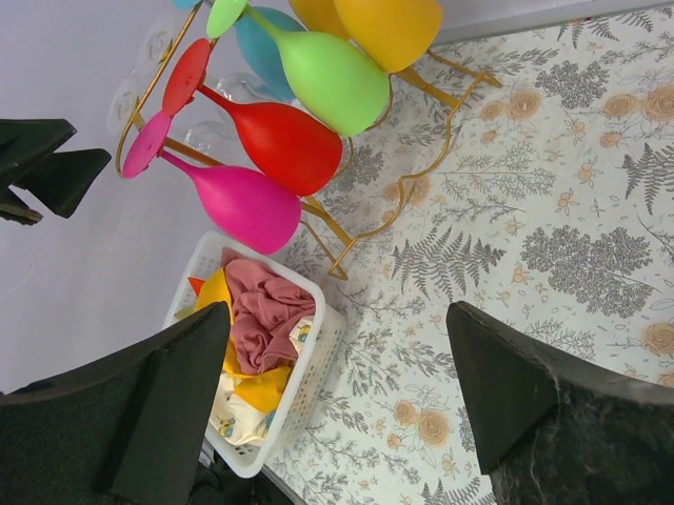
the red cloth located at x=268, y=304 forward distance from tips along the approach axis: 22 cm
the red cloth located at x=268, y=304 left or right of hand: left
